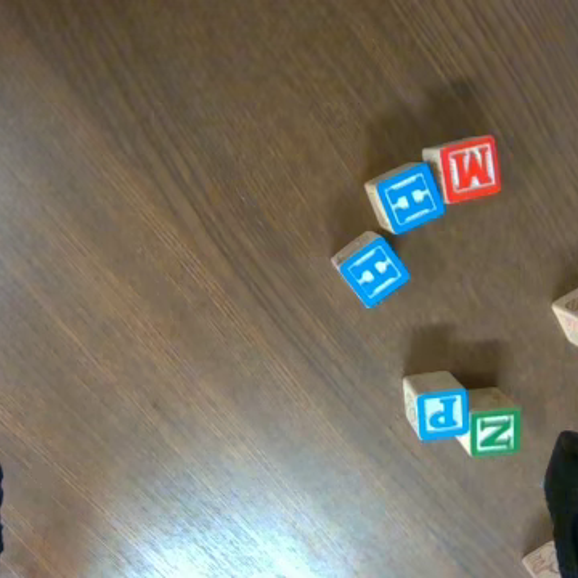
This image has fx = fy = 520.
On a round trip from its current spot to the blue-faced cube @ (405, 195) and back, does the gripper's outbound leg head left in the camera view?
no
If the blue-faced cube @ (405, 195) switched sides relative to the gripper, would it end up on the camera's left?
yes
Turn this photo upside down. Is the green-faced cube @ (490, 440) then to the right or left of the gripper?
left
